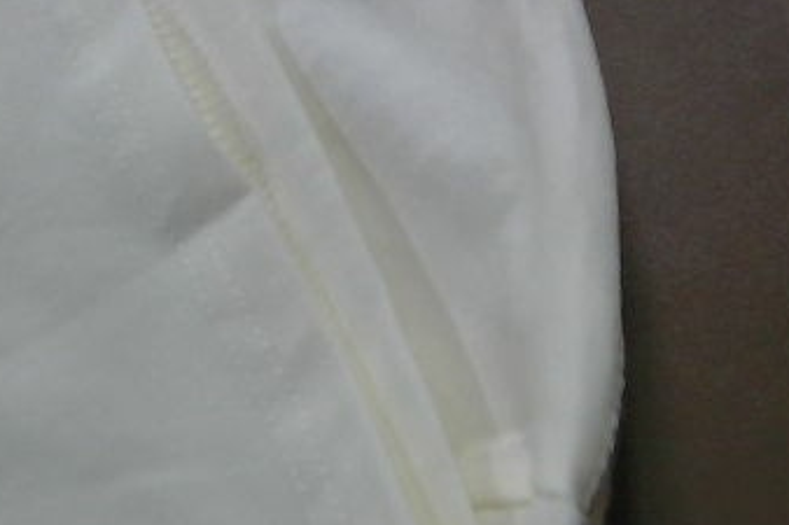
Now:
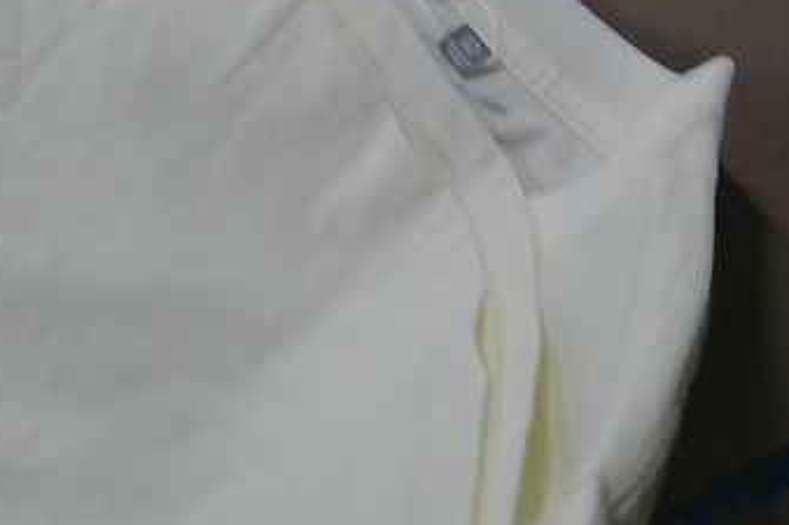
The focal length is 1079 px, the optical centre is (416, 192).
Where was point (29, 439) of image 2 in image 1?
out of view
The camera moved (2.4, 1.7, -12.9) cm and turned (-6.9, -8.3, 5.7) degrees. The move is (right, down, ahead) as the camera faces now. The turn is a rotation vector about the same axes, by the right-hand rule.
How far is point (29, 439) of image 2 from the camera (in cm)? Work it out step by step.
Same point in image 1: out of view, so can't triangulate
Depth by eye ≈ 36.3 cm
